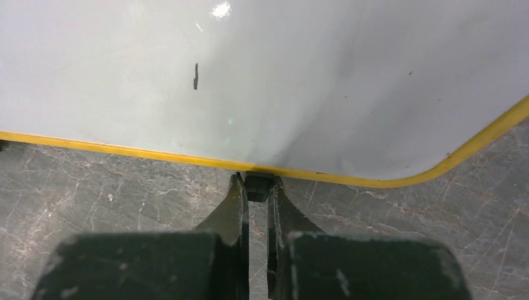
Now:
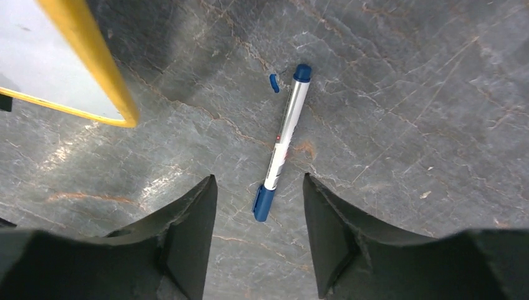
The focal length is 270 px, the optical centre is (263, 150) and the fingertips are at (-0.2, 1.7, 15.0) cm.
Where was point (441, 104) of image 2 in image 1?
[514, 267]
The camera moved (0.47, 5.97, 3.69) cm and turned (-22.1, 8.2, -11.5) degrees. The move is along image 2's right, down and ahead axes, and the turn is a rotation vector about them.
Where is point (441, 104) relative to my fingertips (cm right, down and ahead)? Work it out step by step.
Same point in image 1: (514, 267)
Lens distortion: small
Without the rotation = (514, 267) rotated by (22.1, -8.2, 11.5) degrees = (417, 185)
Parallax in y = 185 - 104 = 81 px
Pixels from centre = 185 - 150 = 35 px
Depth = (focal length * move down - pixels from centre * move ahead) / parallax = (270 * 5.97 - 35 * 3.69) / 81 = (1611.9 - 129.15) / 81 = 1482.75 / 81 = 18.3 cm
Right of the camera ≈ 12.2 cm
Down from the camera ≈ -3.2 cm
Offset = (right, down, depth) - fingertips = (12.2, -3.2, 18.3) - (-0.2, 1.7, 15.0) = (12.4, -4.9, 3.3) cm
Between the fingers? no
